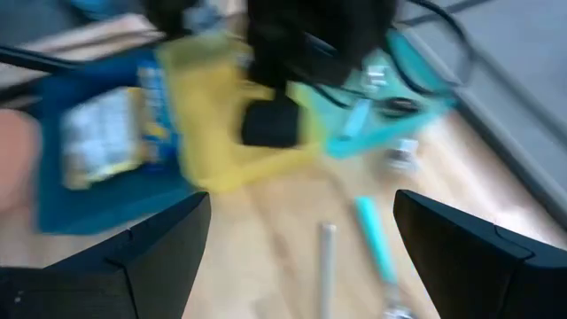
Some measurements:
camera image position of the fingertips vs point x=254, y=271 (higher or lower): higher
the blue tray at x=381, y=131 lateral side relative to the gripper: right
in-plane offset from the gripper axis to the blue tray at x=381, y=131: 12.4cm right, 5.0cm down
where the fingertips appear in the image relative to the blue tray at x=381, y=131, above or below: below
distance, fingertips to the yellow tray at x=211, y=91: 43.1cm
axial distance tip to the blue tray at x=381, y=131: 28.5cm
